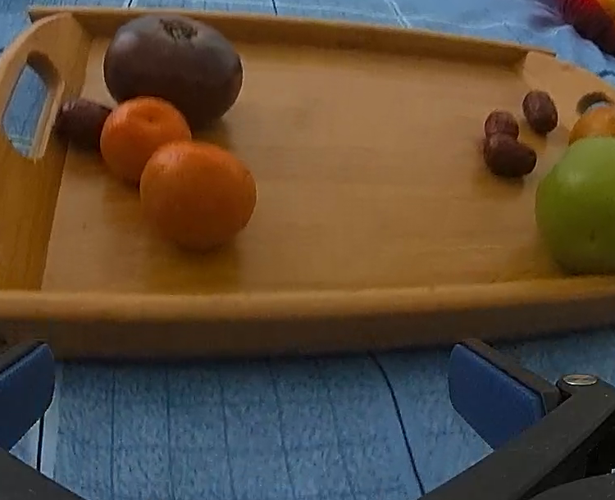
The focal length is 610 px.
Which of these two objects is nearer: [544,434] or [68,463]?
[544,434]

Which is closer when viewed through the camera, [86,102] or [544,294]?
[544,294]

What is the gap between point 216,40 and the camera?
10.97 inches

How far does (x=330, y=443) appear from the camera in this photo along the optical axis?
7.16 inches

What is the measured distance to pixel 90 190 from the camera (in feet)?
0.801

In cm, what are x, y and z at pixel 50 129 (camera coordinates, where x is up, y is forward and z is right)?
(5.3, 25.5, -11.6)

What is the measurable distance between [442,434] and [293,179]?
0.445 feet

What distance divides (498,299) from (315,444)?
0.266 feet

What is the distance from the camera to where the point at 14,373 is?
0.367ft

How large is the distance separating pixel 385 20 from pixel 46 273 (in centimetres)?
37.4

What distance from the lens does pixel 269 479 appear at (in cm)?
16.8

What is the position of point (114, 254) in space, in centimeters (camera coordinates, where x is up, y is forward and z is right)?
(-0.2, 22.1, -7.2)

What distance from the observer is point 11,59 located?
0.249m

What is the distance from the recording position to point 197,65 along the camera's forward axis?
0.872 ft

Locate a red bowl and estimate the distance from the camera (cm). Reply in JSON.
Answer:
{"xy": [575, 3], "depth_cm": 55.6}

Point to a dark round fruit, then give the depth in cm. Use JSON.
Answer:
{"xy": [173, 70], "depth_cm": 26.1}

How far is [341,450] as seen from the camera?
0.180 m

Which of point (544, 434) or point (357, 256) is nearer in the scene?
point (544, 434)

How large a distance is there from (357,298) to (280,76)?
0.196 m

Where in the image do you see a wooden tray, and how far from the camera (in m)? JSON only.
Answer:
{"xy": [341, 188], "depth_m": 0.278}
